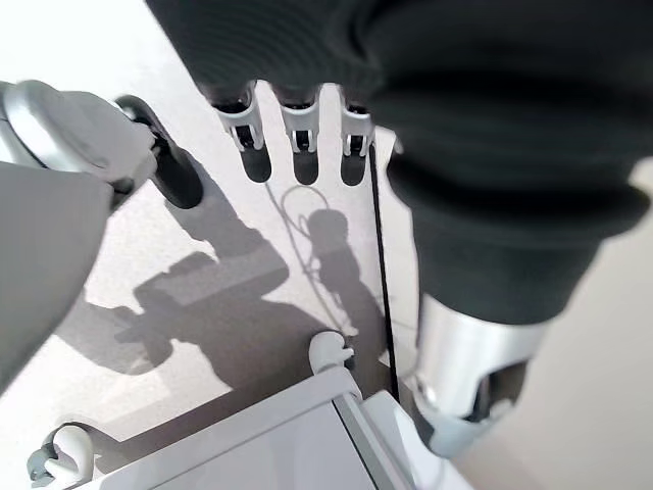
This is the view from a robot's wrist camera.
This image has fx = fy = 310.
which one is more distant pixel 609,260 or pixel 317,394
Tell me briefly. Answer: Pixel 317,394 sits farther back.
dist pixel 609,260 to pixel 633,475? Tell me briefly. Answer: The distance is about 10.0 in.
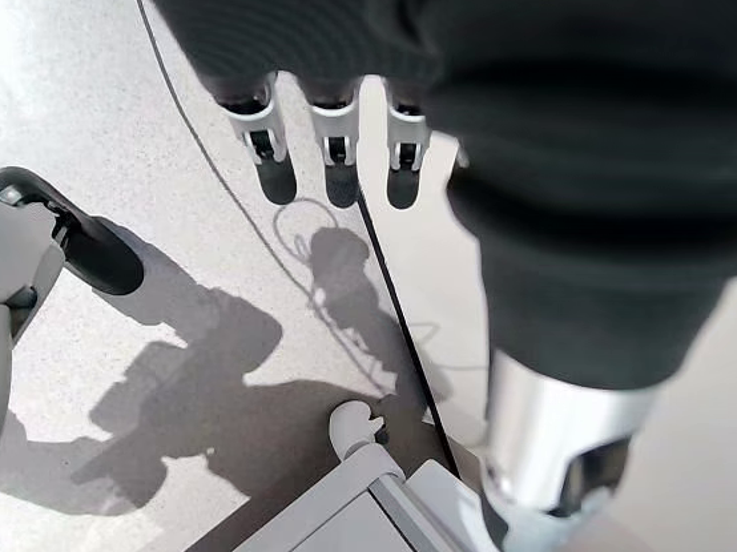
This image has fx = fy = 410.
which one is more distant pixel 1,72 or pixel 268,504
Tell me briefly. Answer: Pixel 268,504 sits farther back.
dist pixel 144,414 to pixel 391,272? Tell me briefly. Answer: The distance is about 19.0 in.
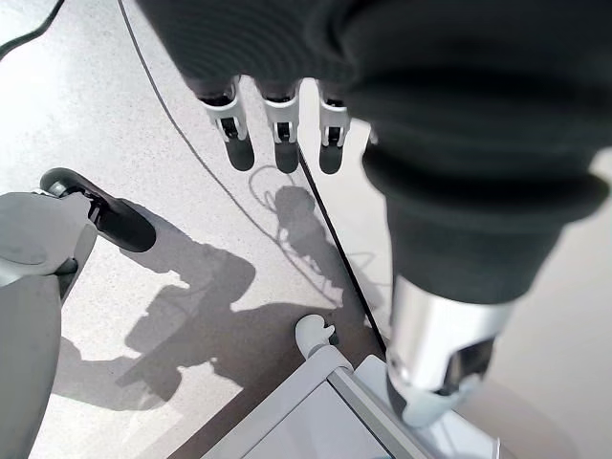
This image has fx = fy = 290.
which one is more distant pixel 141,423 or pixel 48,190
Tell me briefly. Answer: Pixel 141,423 sits farther back.
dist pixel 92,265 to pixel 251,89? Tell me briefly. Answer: The distance is about 18.7 in.
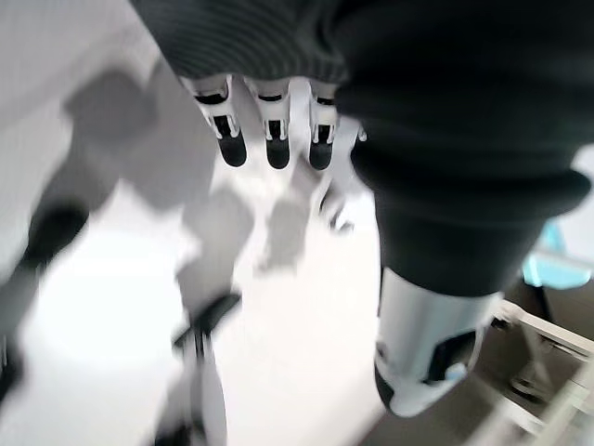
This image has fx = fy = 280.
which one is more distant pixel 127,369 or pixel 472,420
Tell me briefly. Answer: Pixel 472,420 sits farther back.
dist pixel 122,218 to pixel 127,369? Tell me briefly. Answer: The distance is about 13.9 in.
